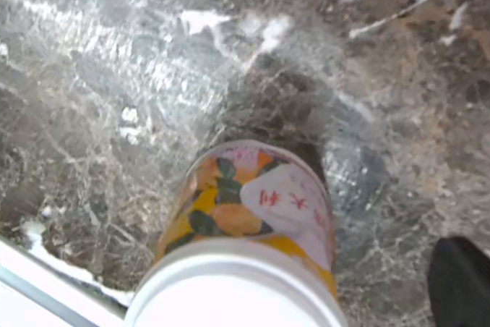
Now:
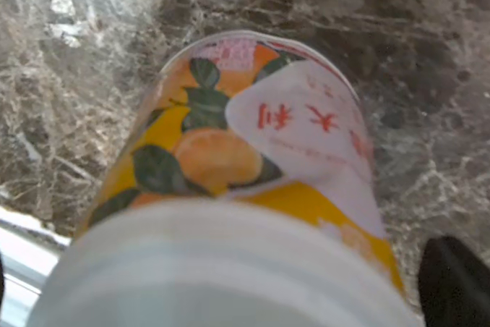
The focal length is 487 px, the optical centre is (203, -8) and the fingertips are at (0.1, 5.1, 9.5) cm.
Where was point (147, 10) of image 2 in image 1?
[187, 122]
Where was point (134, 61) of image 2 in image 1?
[175, 157]
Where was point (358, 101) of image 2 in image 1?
[323, 193]
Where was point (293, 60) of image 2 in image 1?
[282, 162]
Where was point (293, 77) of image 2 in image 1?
[282, 173]
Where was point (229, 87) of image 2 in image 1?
[242, 178]
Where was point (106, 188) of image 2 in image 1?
[171, 235]
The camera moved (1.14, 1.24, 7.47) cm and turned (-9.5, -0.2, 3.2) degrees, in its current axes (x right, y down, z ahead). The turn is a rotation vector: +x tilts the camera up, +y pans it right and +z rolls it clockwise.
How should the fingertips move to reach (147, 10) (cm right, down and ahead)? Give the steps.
Match in image 1: (187, 122)
Lens distortion: small
Corrected for the turn = (187, 122) rotated by (9.5, 0.2, -3.2) degrees = (194, 39)
Shift in x = 194 - 147 = 47 px
Pixels from centre = 194 - 203 = -9 px
Depth = (focal length · move right - pixels from centre · move ahead) / shift = (487 · 1.14 - (-9) · 7.47) / 47 = (555.18 - (-67.23)) / 47 = 622.41 / 47 = 13.2 cm
Right of the camera = (x - centre x) · depth / focal length = (147 - 203) · 13.2 / 487 = -1.5 cm
Down from the camera = (y - centre y) · depth / focal length = (10 - (-8)) · 13.2 / 487 = 0.5 cm
Offset = (right, down, depth) - fingertips = (-1.5, 0.5, 13.2) - (0.1, 5.1, 9.5) = (-1.6, -4.6, 3.7) cm
If I closed now, would that point be between the fingertips? no
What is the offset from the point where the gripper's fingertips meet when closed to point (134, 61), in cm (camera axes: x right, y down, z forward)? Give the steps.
Match in image 1: (175, 157)
Lens distortion: small
Corrected for the turn = (175, 157) rotated by (9.5, 0.2, -3.2) degrees = (184, 72)
Shift in x = 184 - 134 = 50 px
Pixels from centre = 184 - 203 = -19 px
Depth = (focal length · move right - pixels from centre · move ahead) / shift = (487 · 1.14 - (-19) · 7.47) / 50 = (555.18 - (-141.93)) / 50 = 697.11 / 50 = 13.9 cm
Right of the camera = (x - centre x) · depth / focal length = (134 - 203) · 13.9 / 487 = -2.0 cm
Down from the camera = (y - centre y) · depth / focal length = (61 - (-8)) · 13.9 / 487 = 2.0 cm
Offset = (right, down, depth) - fingertips = (-2.0, 2.0, 13.9) - (0.1, 5.1, 9.5) = (-2.1, -3.1, 4.4) cm
If I closed now, would that point be between the fingertips? no
